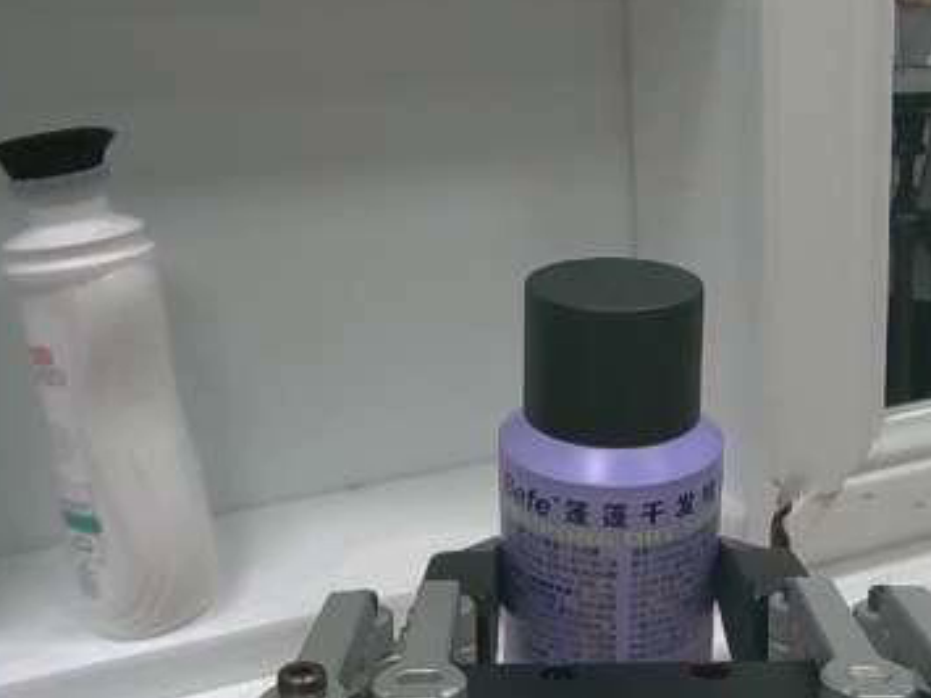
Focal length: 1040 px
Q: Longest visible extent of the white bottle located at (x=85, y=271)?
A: Approximately 15.4 centimetres.
